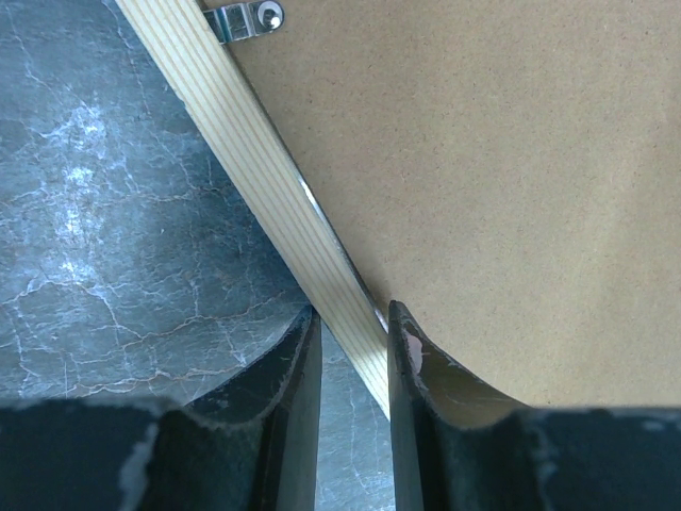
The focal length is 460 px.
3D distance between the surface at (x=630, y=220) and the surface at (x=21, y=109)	0.20 m
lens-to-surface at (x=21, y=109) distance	0.12 m
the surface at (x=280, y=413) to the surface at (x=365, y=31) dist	0.11 m
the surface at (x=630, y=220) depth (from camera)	0.17 m
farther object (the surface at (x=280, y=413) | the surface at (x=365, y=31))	the surface at (x=365, y=31)
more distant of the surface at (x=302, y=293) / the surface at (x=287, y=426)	the surface at (x=302, y=293)
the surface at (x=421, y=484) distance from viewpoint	0.07 m
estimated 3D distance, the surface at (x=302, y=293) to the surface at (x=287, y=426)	0.08 m
